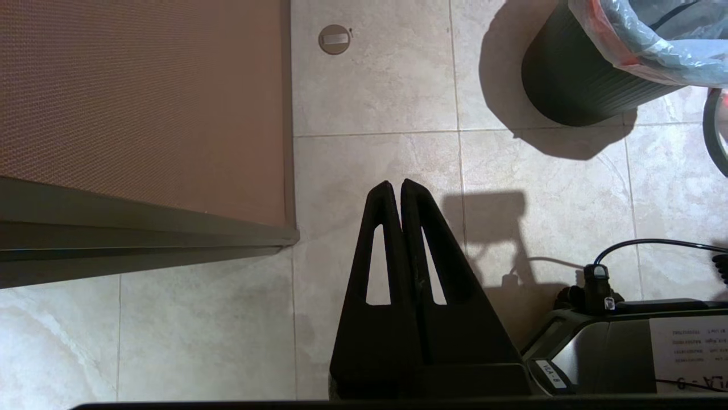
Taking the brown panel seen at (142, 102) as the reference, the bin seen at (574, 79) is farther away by 33.0 cm.
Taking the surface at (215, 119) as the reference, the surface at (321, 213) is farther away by 35.0 cm.
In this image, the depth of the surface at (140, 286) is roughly 66.8 cm.
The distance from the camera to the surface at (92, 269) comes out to 20.7 cm.
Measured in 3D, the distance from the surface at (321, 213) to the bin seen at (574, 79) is 45.8 cm.
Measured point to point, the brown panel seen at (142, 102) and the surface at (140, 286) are 56.2 cm apart.
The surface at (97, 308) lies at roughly 66.8 cm from the camera.
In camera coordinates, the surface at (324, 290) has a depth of 66.4 cm.
